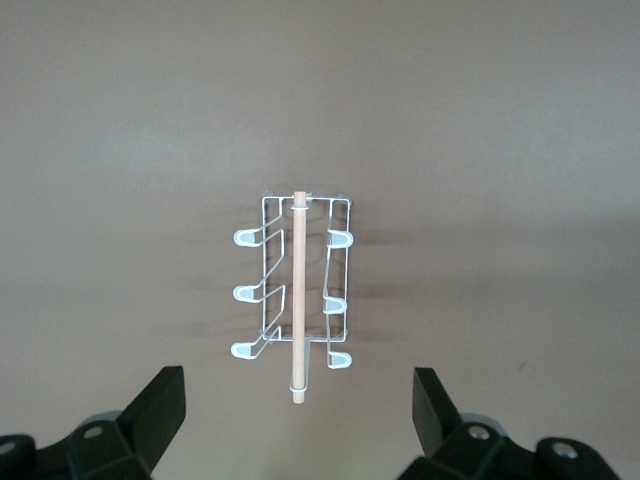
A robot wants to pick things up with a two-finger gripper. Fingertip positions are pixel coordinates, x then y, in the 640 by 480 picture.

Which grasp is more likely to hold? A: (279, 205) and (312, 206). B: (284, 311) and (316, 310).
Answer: B

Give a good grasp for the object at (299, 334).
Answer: [[286, 295], [313, 296]]

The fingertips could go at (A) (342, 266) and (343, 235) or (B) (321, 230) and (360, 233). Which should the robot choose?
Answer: B

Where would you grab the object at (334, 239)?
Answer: [[339, 251], [341, 219]]

